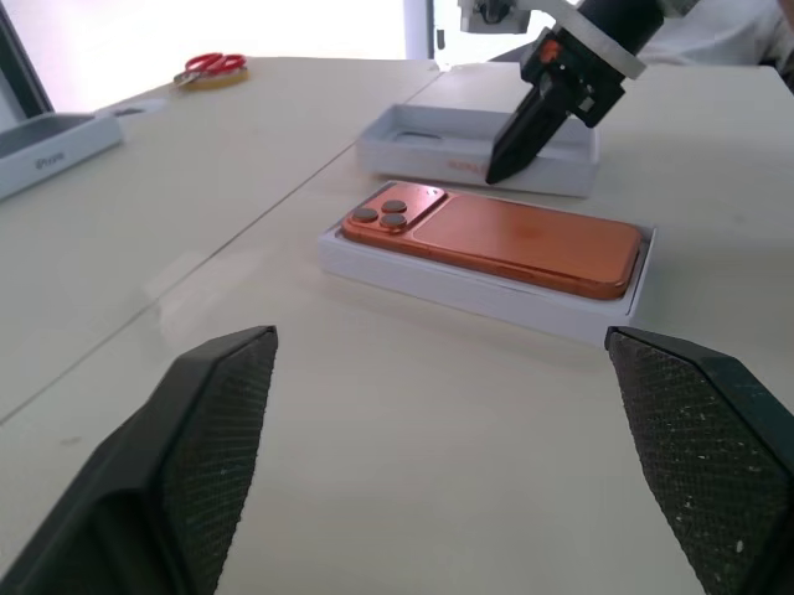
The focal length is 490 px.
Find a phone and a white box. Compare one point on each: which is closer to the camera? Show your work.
Phone: at (568, 253), depth: about 24.5 cm
White box: at (444, 151), depth: about 36.9 cm
Comparison: 24.5 < 36.9
Closer: phone
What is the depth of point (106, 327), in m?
0.270
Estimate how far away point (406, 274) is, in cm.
26.6
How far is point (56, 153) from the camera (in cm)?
46.4
